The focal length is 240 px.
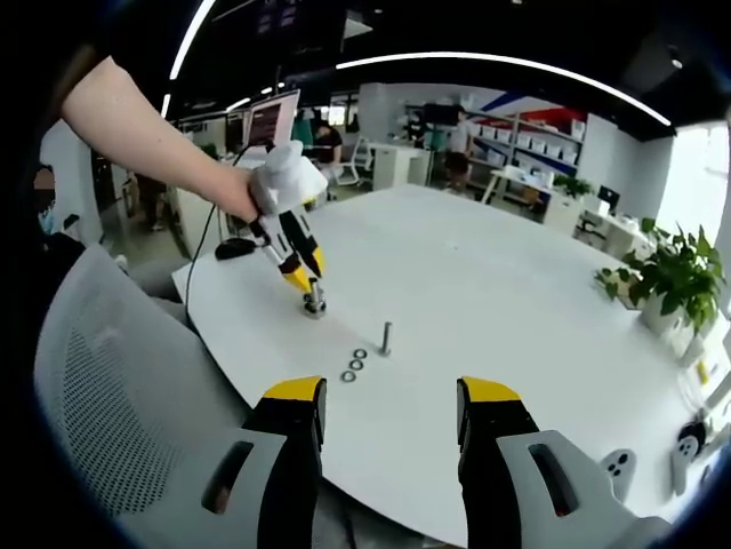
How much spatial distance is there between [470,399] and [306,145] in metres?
2.24

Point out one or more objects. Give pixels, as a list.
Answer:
- potted plant (674, 280)
- grey mesh chair (103, 389)

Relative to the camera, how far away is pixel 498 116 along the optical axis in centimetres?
425.8

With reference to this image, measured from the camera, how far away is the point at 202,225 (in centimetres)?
163.7

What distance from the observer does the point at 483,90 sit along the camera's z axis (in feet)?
13.64

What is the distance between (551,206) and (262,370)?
3.09 metres

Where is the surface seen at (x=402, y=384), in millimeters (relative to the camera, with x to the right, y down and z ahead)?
(26, 146, 291)

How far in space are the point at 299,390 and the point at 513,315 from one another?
1.445ft

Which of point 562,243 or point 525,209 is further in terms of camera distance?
point 525,209

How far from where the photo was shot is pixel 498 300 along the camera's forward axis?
45.6 cm

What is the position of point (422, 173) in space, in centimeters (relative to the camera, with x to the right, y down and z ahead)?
(69.2, -176.0, 399.8)

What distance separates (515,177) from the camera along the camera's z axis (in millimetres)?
2586

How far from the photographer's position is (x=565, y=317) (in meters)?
0.42

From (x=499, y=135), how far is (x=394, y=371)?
19.069 ft

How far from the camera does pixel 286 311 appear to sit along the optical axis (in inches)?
15.22

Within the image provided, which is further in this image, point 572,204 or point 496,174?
point 496,174

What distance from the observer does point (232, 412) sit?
0.739 feet

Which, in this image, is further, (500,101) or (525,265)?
(500,101)
